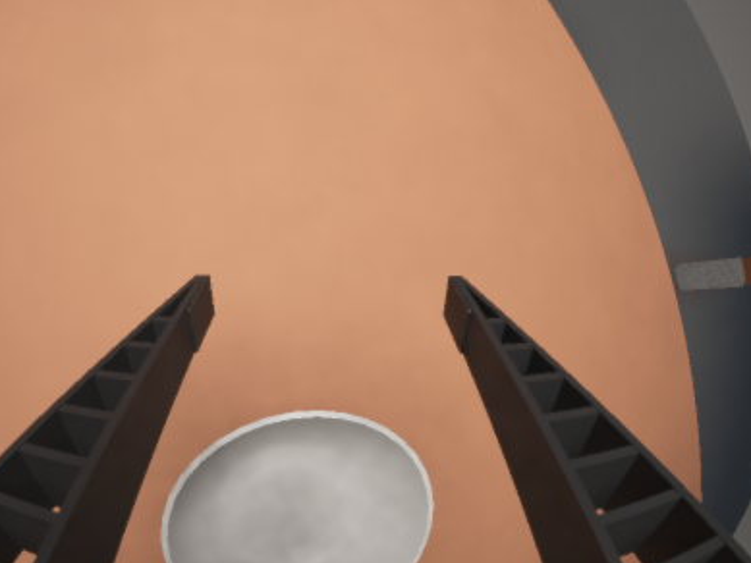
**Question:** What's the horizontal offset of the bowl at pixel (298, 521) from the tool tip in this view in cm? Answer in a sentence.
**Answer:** Taken left-right from the claw, the bowl is located 1.9 cm to the left.

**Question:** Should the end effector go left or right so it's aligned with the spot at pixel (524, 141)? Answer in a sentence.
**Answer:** The spot at pixel (524, 141) is positioned to the gripper's right.

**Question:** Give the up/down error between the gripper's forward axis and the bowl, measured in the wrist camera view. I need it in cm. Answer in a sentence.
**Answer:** For the arm to point straight at the bowl, its up/down shift in the gripper's own frame is 16.6 cm down.

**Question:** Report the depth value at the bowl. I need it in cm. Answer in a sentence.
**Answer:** The camera is separated from the bowl by 20.9 cm.

